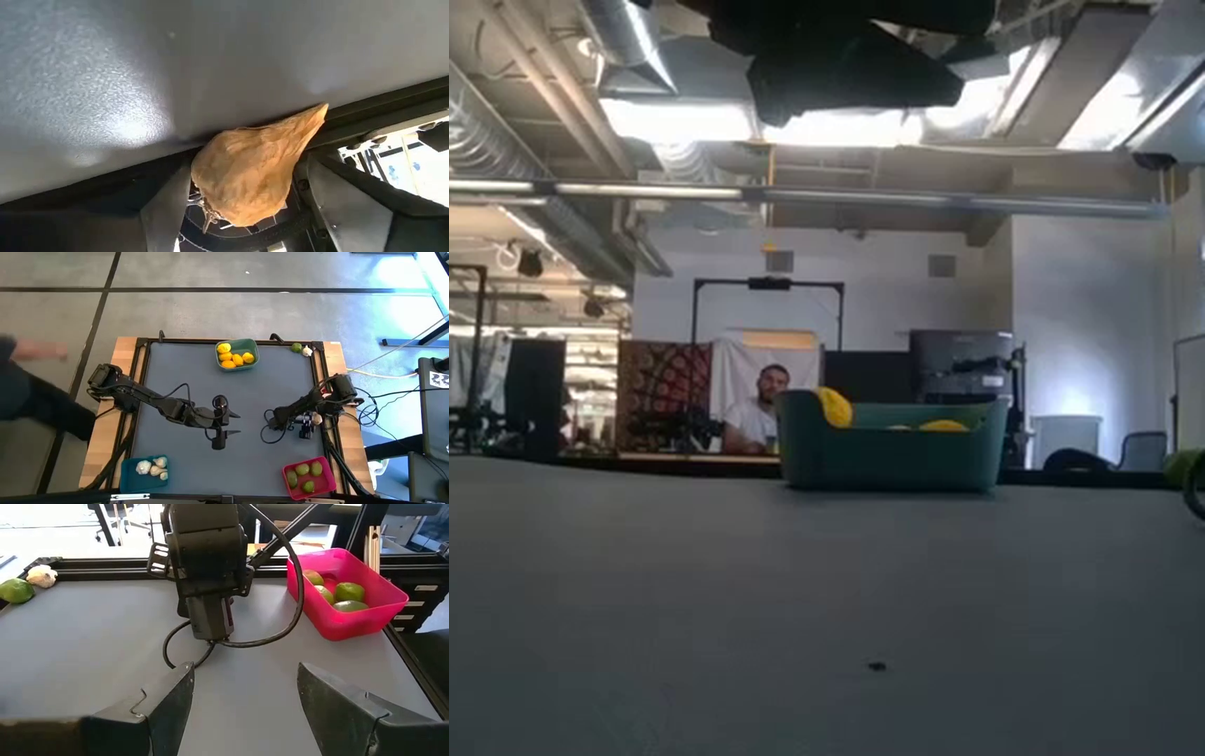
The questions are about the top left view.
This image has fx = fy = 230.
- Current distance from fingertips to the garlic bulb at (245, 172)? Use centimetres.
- The distance separating the garlic bulb at (245, 172) from the fingertips is 1.2 centimetres.
